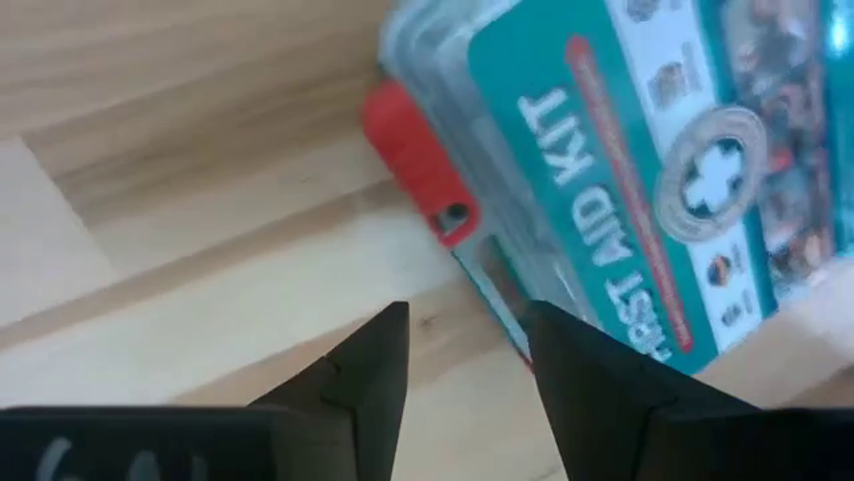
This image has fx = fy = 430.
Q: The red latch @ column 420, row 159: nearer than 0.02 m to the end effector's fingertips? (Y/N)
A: N
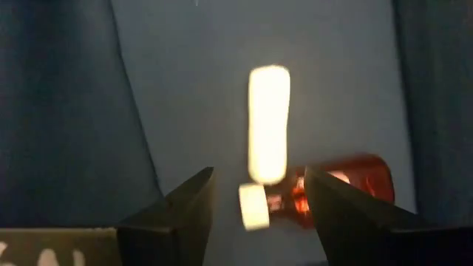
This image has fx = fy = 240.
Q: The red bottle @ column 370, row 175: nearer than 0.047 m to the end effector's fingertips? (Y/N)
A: N
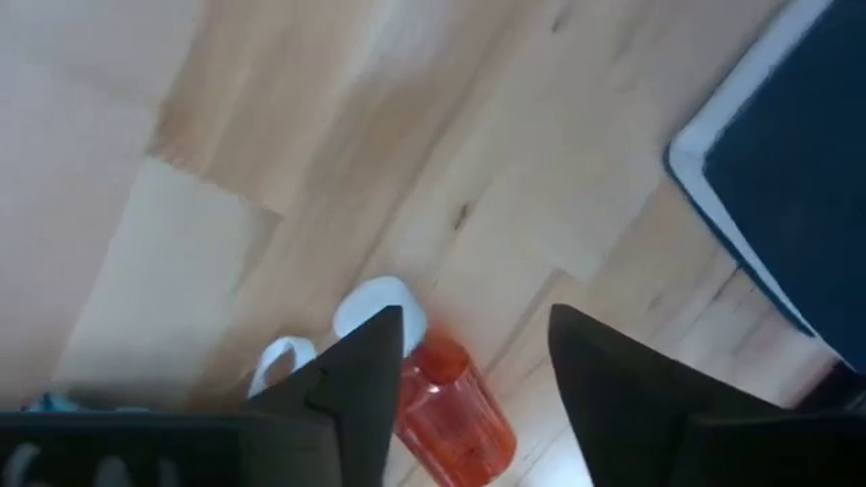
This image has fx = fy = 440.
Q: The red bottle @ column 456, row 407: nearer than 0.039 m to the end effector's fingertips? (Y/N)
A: N
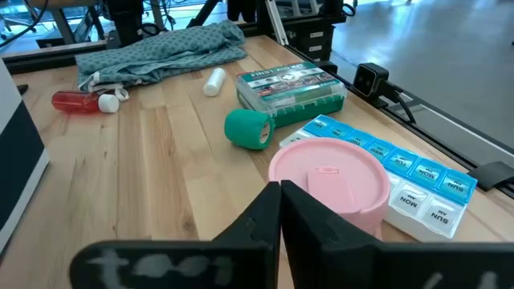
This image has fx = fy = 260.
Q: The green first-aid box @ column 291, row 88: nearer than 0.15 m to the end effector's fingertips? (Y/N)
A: N
